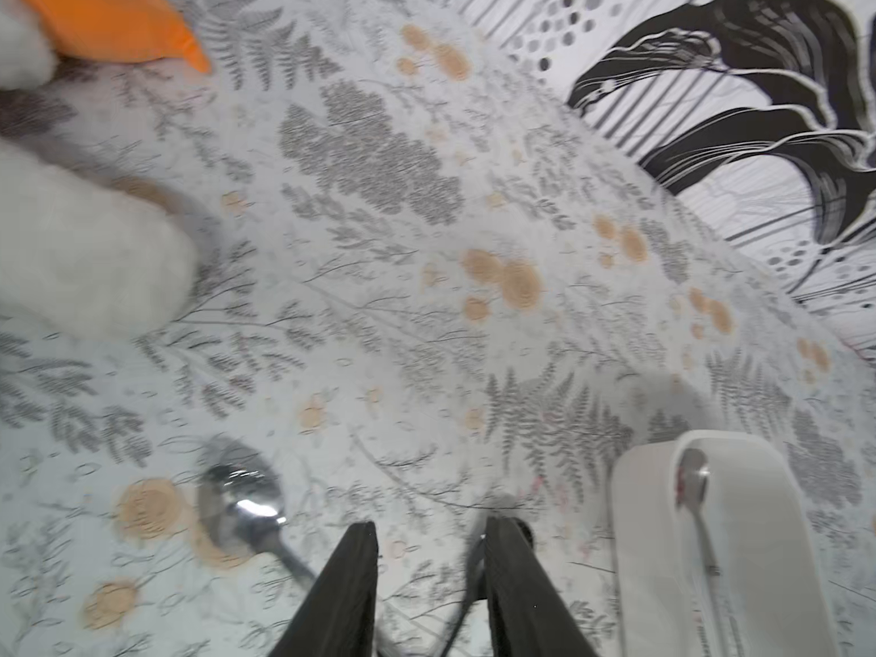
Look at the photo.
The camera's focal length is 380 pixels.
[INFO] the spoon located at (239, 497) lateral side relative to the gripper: left
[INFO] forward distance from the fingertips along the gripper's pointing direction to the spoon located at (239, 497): 0.085 metres
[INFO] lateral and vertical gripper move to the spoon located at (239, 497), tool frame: 0.103 metres to the left, 0.090 metres down
